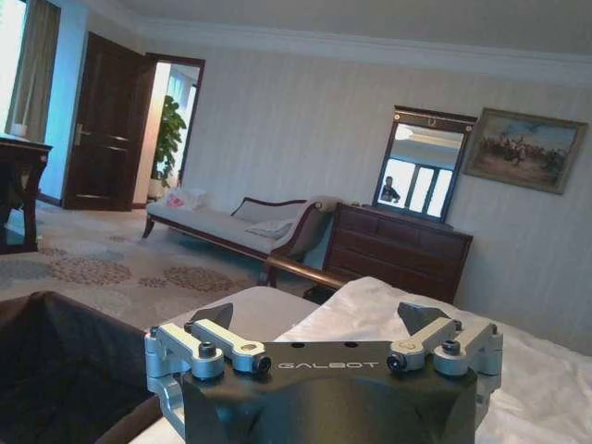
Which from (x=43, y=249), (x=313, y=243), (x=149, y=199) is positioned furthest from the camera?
(x=149, y=199)

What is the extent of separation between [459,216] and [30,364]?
446.3 cm

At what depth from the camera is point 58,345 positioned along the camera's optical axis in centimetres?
104.5

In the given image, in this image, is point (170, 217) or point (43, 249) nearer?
point (43, 249)

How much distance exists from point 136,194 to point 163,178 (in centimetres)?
96.3

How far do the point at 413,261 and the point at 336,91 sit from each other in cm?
247.0

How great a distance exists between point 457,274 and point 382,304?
2.64 metres

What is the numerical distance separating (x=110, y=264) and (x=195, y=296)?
1.02m

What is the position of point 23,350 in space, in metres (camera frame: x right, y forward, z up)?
(-0.779, 1.030, -0.354)

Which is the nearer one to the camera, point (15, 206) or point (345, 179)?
point (15, 206)

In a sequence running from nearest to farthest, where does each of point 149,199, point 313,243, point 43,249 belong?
point 43,249, point 313,243, point 149,199

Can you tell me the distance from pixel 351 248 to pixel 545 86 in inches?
113.60

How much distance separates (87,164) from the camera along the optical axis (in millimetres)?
5443

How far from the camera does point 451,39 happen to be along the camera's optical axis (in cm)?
425.0

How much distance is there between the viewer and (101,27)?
5.17 metres

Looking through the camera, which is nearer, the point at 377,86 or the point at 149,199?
the point at 377,86

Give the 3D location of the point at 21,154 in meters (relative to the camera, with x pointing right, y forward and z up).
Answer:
(-2.508, 3.295, 0.656)

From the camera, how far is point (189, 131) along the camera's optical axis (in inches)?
218.41

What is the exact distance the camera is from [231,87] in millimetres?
5375

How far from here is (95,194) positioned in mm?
5694

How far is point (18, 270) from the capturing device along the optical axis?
3078 millimetres

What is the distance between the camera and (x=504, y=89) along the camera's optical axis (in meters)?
4.26

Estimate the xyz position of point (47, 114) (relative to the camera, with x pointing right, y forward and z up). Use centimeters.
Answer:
(-368.5, 534.5, 165.2)
